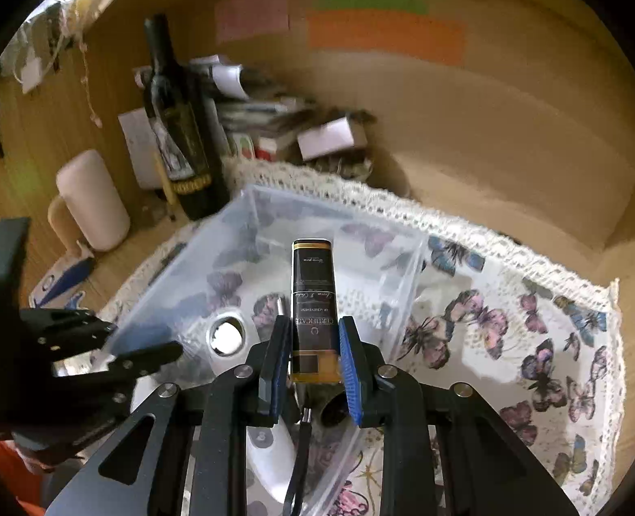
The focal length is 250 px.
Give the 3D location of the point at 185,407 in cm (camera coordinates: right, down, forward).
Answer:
(-4.1, 4.7, 6.0)

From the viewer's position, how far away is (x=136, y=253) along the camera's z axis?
285 millimetres

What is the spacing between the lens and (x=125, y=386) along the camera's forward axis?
0.328ft

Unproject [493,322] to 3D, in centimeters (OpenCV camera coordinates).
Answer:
(17.4, 6.2, 19.6)

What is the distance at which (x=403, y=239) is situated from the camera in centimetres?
18.0

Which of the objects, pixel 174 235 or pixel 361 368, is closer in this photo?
pixel 361 368

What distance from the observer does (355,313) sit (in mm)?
211

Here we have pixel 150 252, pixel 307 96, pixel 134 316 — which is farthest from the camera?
pixel 307 96

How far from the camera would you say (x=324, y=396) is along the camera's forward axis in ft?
0.46

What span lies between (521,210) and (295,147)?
32.7 cm

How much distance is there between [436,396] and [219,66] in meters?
0.33

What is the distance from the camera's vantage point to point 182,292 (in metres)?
0.17

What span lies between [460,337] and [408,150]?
247 millimetres

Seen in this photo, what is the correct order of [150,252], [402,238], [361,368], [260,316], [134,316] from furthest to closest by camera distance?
[150,252], [260,316], [402,238], [134,316], [361,368]

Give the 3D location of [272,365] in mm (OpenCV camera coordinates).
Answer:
(-15, 36, 78)

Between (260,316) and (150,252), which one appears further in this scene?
(150,252)

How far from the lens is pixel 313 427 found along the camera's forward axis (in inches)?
5.77

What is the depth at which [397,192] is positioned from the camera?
35.5 cm

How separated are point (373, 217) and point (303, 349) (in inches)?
4.50

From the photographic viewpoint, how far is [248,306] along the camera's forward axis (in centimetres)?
21.6

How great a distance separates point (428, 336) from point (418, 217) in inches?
5.52

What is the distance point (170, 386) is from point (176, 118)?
0.27 metres

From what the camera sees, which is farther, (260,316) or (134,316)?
(260,316)
